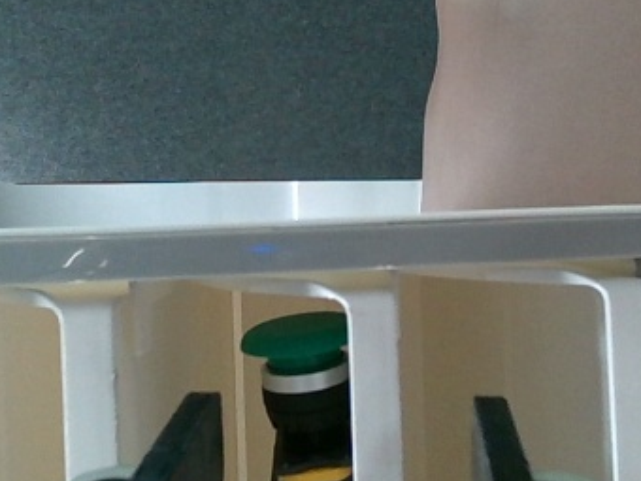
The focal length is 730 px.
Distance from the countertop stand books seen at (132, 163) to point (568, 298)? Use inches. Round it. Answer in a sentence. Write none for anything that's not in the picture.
none
